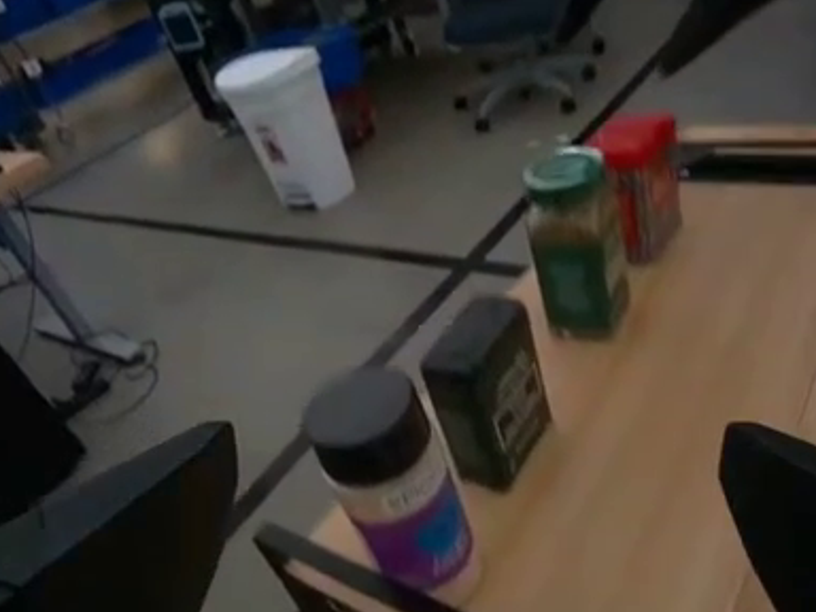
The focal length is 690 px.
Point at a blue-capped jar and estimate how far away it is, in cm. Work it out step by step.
Location: (385, 481)
Edges: (347, 513), (451, 461)
Apparent size = √((451 − 347)² + (513 − 461)²) = 116 px
Physical size ≈ 4.6 cm
Distance = focal length × physical size / apparent size = 690 × 4.6 / 116 = 27.4 cm
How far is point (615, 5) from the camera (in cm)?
411.0
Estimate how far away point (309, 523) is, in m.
1.624
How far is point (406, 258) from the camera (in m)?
2.492
